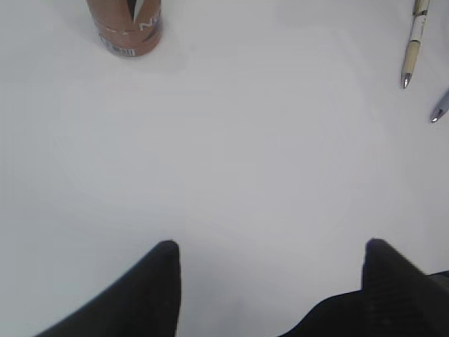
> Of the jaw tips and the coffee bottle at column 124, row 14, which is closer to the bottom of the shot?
The jaw tips.
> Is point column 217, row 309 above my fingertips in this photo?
No.
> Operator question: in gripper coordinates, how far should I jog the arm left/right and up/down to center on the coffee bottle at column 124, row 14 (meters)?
0.108 left / 0.066 up
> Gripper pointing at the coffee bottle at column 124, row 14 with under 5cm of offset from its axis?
No.
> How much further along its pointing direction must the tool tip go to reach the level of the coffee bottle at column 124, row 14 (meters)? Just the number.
0.222
